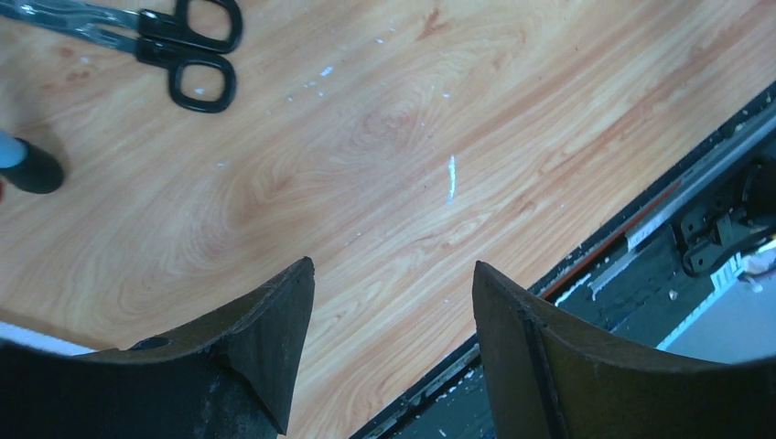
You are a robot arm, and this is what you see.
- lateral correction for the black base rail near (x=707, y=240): Right by 12 in.
